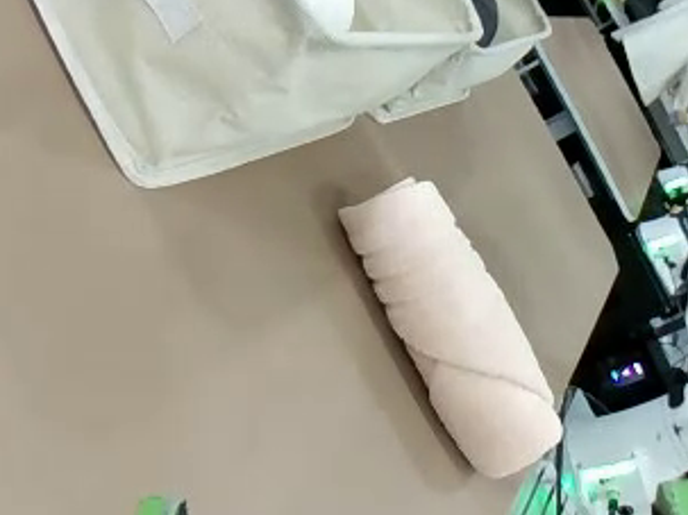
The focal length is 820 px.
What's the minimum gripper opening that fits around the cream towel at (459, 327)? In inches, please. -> Something like 3 inches.
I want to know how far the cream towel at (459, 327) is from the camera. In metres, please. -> Close to 0.54 metres.
